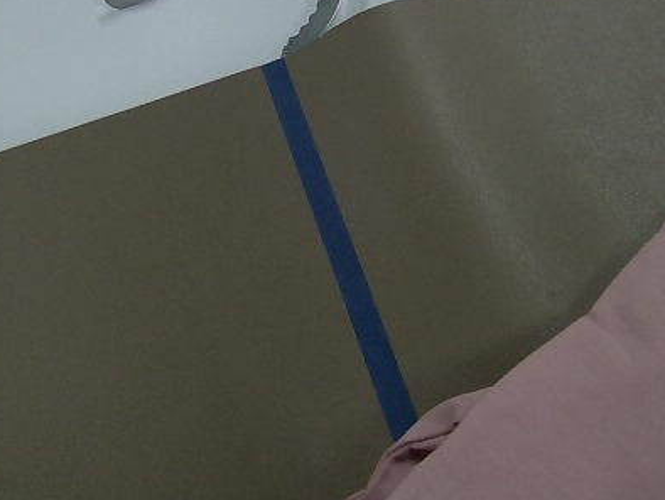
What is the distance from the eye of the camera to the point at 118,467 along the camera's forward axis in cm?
26.4

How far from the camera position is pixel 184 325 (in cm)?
28.2

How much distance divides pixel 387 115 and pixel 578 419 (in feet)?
0.429

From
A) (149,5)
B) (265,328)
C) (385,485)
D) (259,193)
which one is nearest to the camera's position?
(385,485)

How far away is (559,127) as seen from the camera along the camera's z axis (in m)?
0.294

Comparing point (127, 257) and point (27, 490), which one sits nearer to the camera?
point (27, 490)

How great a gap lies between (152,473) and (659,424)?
0.531 ft

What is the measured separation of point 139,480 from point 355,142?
0.143 meters

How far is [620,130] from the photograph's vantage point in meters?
0.291

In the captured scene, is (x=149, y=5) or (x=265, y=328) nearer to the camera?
(x=265, y=328)

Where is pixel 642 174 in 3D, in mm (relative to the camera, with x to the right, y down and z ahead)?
(112, -27, 282)

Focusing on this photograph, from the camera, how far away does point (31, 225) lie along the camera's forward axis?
1.003 ft

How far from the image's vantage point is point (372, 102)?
30.8 centimetres

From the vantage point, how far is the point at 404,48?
0.315m

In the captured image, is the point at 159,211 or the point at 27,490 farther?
the point at 159,211

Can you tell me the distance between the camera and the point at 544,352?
0.858ft

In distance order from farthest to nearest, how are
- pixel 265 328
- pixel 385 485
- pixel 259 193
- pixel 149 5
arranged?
1. pixel 149 5
2. pixel 259 193
3. pixel 265 328
4. pixel 385 485

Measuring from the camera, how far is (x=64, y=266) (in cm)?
29.7

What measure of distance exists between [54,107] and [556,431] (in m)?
0.337

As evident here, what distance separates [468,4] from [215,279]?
0.507 ft

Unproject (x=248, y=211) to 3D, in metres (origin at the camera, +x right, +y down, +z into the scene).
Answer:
(-0.032, -0.014, 0.296)

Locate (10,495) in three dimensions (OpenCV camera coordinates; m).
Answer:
(-0.106, 0.081, 0.265)

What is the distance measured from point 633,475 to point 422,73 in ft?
0.535
